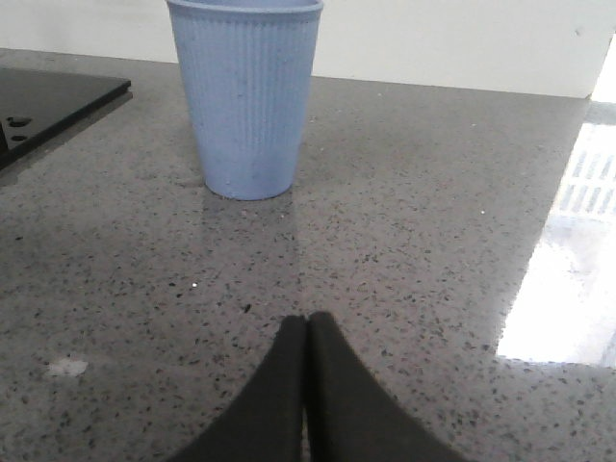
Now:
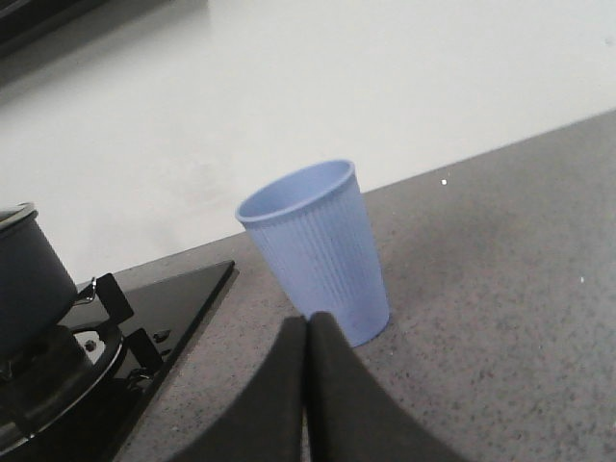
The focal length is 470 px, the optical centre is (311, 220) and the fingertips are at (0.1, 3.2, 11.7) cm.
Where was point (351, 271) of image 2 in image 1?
[274, 116]
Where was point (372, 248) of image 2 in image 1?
[303, 105]
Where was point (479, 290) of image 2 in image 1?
[386, 191]
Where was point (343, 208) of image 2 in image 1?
[296, 41]
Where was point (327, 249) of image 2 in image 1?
[261, 78]
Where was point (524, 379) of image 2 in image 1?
[406, 272]
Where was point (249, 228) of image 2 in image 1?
[178, 16]
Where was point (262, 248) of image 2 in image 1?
[183, 47]
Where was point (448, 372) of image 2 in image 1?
[334, 247]
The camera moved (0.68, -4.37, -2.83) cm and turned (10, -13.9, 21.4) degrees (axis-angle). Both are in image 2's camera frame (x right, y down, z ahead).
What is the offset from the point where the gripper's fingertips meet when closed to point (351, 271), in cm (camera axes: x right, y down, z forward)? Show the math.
Match in image 1: (274, 116)
Lens distortion: small
Without the rotation = (274, 116) rotated by (-10, 13.9, -21.4) degrees = (366, 197)
Shift in y = 197 - 271 = -74 px
Pixels from centre = 197 - 220 = -23 px
Depth = (focal length * move down - pixels from centre * move ahead) / shift = (470 * (-4.37) - (-23) * (-2.83)) / (-74) = (-2053.9 - 65.09) / (-74) = -2118.99 / (-74) = 28.6 cm
Right of the camera = (x - centre x) * depth / focal length = (351 - 311) * 28.6 / 470 = 2.4 cm
Down from the camera = (y - centre y) * depth / focal length = (271 - 220) * 28.6 / 470 = 3.1 cm
From the fingertips = (right, down, depth) - fingertips = (2.4, 3.1, 28.6) - (0.1, 3.2, 11.7) = (2.3, -0.1, 16.9) cm
Would the fingertips close on that exact spot? no
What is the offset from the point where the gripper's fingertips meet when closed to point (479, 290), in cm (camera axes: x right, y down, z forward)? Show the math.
Match in image 1: (386, 191)
Lens distortion: small
Without the rotation = (386, 191) rotated by (-10, 13.9, -21.4) degrees = (506, 223)
Shift in y = 223 - 290 = -67 px
Pixels from centre = 223 - 220 = 3 px
Depth = (focal length * move down - pixels from centre * move ahead) / shift = (470 * (-4.37) - 3 * (-2.83)) / (-67) = (-2053.9 - (-8.49)) / (-67) = -2045.41 / (-67) = 30.5 cm
Right of the camera = (x - centre x) * depth / focal length = (479 - 311) * 30.5 / 470 = 10.9 cm
Down from the camera = (y - centre y) * depth / focal length = (290 - 220) * 30.5 / 470 = 4.5 cm
From the fingertips = (right, down, depth) - fingertips = (10.9, 4.5, 30.5) - (0.1, 3.2, 11.7) = (10.8, 1.3, 18.8) cm
Would the fingertips close on that exact spot? no
